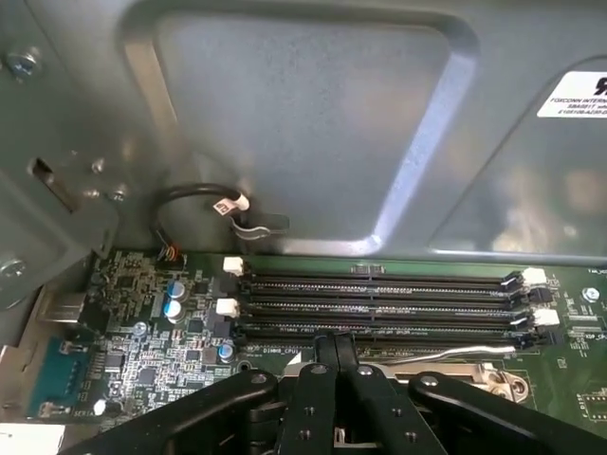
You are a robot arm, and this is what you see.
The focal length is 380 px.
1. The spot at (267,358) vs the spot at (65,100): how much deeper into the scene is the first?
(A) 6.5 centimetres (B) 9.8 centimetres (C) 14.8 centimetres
(A)
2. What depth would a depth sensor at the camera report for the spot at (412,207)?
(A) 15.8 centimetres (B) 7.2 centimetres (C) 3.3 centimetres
(A)
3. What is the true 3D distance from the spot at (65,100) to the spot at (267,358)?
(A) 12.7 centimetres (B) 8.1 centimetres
(A)
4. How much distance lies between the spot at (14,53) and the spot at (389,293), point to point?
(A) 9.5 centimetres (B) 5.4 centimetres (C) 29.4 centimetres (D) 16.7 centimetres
(D)
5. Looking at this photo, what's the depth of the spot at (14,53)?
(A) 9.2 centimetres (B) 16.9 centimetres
(A)
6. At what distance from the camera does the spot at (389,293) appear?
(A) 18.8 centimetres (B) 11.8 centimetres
(A)
